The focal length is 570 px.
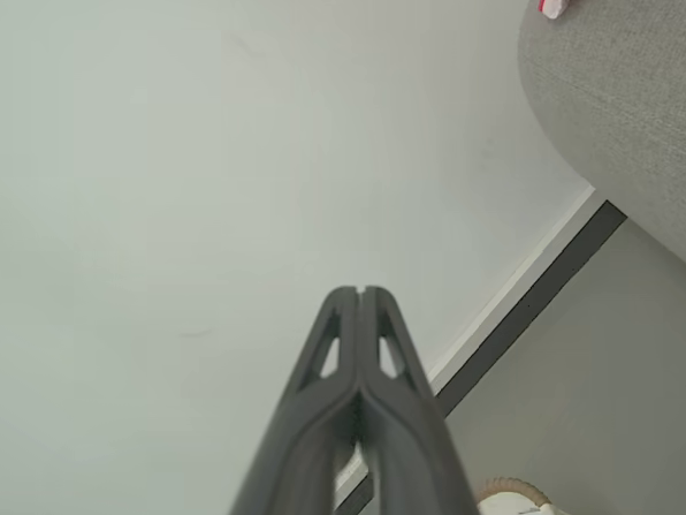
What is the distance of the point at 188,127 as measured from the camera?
0.56m

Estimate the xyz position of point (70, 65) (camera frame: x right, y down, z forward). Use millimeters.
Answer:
(-252, -178, 525)

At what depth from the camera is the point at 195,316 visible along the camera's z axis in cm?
66.8

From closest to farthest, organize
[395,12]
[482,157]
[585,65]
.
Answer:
[585,65] → [395,12] → [482,157]

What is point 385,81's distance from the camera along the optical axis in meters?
0.56

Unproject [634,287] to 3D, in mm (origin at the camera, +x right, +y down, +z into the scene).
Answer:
(337, 34, 631)

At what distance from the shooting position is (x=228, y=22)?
523 mm

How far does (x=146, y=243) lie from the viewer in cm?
61.7

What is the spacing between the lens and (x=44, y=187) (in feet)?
1.89

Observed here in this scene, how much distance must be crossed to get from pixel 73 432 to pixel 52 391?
7.1 centimetres

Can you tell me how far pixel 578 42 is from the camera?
1.092 feet

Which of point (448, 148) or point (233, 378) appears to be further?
point (233, 378)

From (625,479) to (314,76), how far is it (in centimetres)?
50.8

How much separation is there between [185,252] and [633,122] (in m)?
0.48

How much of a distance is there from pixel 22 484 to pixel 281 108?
62.5cm

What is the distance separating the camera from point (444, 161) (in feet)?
2.01

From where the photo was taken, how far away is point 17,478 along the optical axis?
75.7 cm

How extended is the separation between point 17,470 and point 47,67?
540 mm

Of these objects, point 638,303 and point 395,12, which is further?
point 638,303

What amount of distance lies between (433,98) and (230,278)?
30.1 cm

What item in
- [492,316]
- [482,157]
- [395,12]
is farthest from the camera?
[492,316]

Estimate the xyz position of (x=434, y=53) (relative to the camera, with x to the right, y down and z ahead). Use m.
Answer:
(0.090, -0.204, 0.556)

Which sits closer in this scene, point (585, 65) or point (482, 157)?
point (585, 65)
